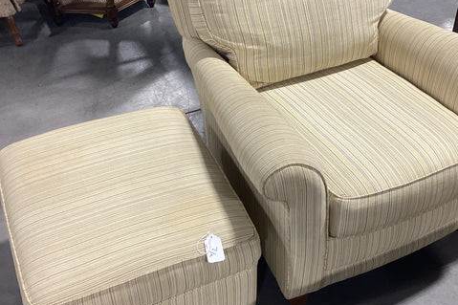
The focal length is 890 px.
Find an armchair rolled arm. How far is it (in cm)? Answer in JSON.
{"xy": [267, 169], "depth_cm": 218.8}
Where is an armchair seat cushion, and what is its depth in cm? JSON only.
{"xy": [381, 145], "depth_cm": 243.0}
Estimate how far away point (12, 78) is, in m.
3.372
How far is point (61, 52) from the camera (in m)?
3.542
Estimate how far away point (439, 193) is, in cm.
240.1
